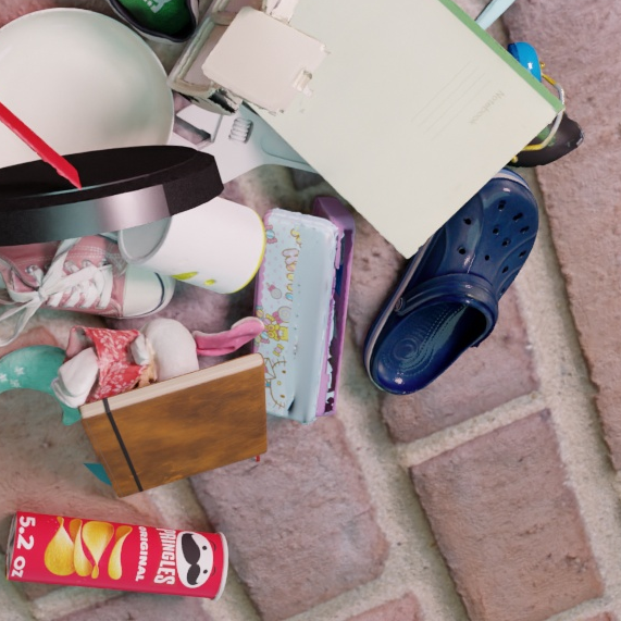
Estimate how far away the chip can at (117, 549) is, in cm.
103.1
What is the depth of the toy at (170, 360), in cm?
90.8
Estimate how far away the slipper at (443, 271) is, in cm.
96.1
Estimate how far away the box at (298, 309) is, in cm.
94.1
